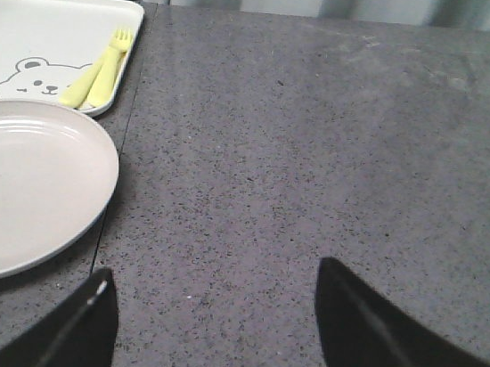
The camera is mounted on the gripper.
left or right from the gripper to the off-white plate at (24, 170):
Left.
the off-white plate at (24, 170) along-axis offset from fingertips:
26.8 centimetres.
